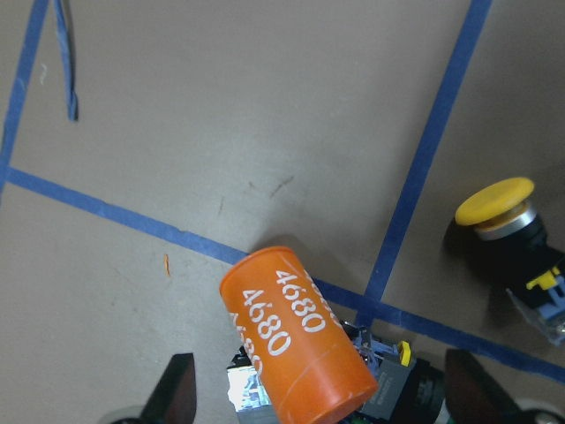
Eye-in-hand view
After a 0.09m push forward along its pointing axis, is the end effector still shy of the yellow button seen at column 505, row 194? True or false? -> False.
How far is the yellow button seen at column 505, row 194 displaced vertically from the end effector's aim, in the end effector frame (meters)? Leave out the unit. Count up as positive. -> +0.062
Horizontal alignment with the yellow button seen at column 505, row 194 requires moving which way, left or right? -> right
